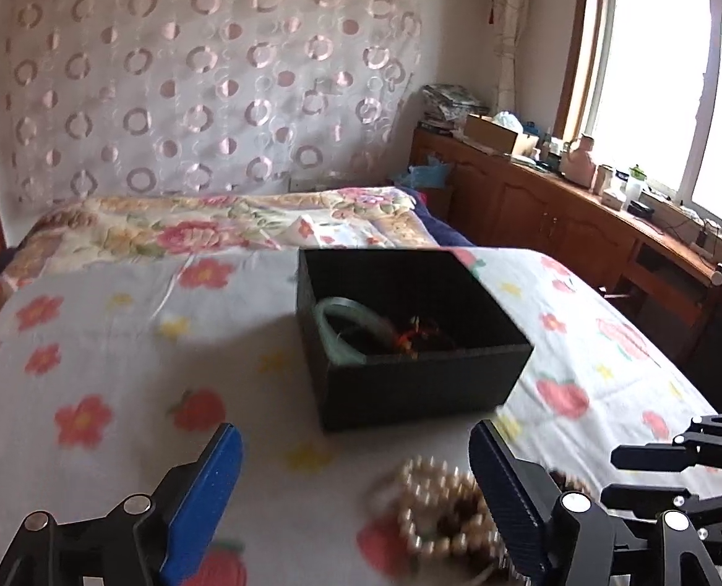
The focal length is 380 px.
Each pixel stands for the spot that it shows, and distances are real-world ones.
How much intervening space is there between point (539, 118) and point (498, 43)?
51.3 cm

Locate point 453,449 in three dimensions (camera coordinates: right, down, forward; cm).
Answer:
(5.6, 9.4, 21.1)

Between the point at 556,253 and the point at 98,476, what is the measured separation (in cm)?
160.4

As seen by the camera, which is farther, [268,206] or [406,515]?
[268,206]

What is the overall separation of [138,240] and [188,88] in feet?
3.664

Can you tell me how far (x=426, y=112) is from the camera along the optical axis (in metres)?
2.141

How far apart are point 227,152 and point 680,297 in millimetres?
2124

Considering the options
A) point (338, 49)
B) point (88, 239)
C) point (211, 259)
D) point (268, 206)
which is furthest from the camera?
point (338, 49)

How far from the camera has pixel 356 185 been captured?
2210 mm

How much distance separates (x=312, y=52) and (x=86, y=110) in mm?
1196

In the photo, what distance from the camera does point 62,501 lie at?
0.131 metres

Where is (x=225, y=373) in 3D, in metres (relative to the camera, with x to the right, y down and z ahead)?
(-0.090, 0.052, 0.237)

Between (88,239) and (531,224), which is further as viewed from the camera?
(531,224)

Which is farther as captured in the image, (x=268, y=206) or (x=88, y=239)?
(x=268, y=206)

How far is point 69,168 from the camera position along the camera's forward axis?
145.6 centimetres

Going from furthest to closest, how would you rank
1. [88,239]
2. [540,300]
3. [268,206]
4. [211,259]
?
[268,206]
[88,239]
[540,300]
[211,259]

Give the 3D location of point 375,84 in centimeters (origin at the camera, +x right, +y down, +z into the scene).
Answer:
(8.3, -118.6, 192.9)

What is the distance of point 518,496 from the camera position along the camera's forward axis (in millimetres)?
73

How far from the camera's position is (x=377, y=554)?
150 mm

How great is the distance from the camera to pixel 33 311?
24.9 cm

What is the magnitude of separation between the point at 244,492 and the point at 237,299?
6.98 inches

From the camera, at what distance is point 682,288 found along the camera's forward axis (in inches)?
37.92

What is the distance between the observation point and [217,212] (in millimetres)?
1184
